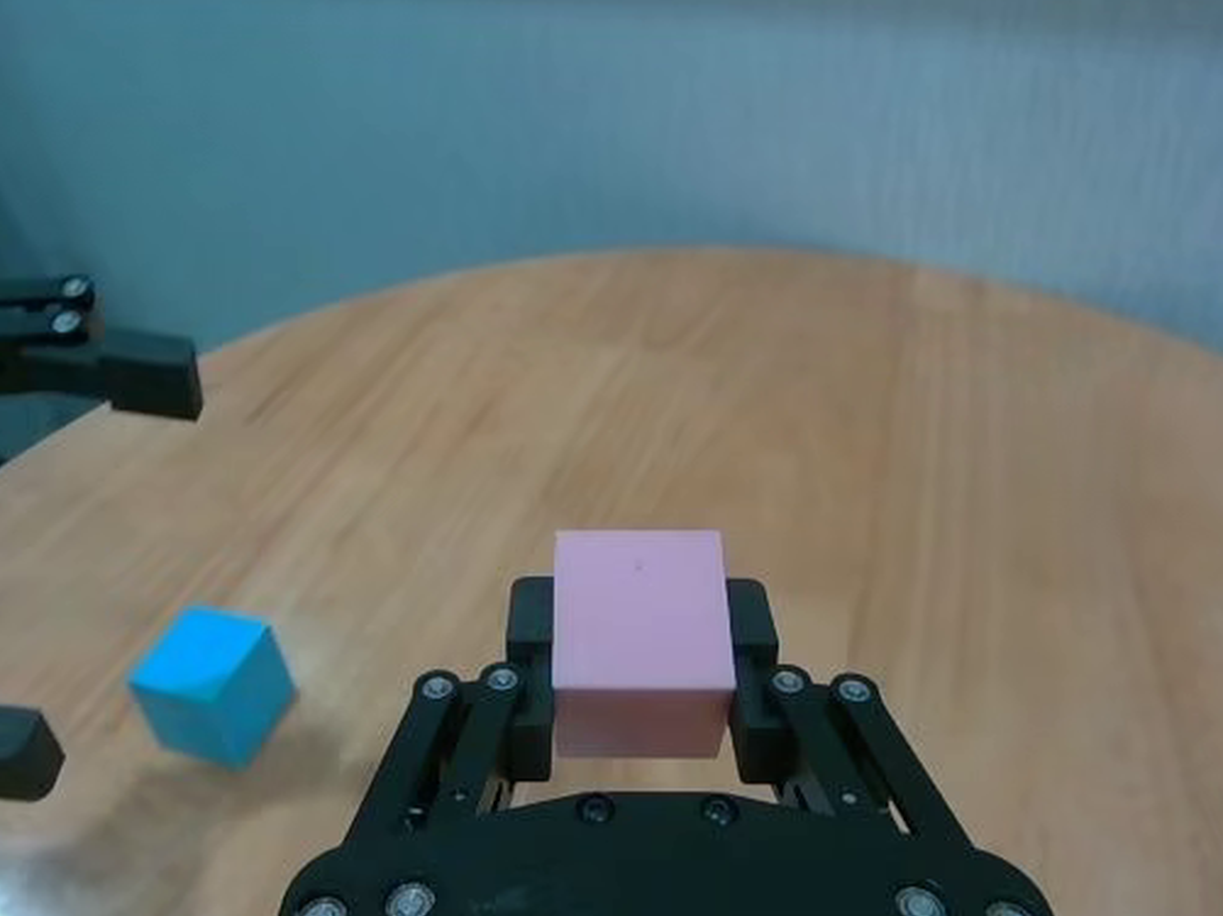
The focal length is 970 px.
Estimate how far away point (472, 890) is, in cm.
10.3
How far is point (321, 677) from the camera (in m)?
0.30
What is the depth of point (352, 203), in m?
0.73
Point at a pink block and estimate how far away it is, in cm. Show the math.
Location: (640, 621)
Edge pixels: (643, 531), (643, 756)
Span in pixels = 756 − 531 = 225 px
Actual span ≈ 3.6 cm
Depth = focal length × actual span ÷ span in pixels = 970 × 3.6 ÷ 225 = 15.5 cm
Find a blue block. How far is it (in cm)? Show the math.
Location: (213, 687)
Edge pixels: (170, 748), (254, 622)
Span in pixels = √((254 − 170)² + (748 − 622)²) = 151 px
Actual span ≈ 4.5 cm
Depth = focal length × actual span ÷ span in pixels = 970 × 4.5 ÷ 151 = 28.9 cm
